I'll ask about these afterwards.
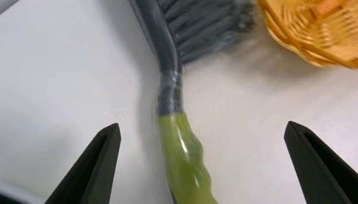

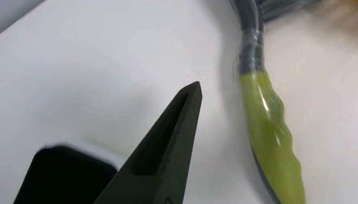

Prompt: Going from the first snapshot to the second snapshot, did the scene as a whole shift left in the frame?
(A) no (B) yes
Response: A

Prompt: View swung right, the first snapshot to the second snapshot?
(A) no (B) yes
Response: A

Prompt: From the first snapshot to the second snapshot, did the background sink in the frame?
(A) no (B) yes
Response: A

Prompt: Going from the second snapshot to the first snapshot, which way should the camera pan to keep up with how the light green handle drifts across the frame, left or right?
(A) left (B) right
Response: A

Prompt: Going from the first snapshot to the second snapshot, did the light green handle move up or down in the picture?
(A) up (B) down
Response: A

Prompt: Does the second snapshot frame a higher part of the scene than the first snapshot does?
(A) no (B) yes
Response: A

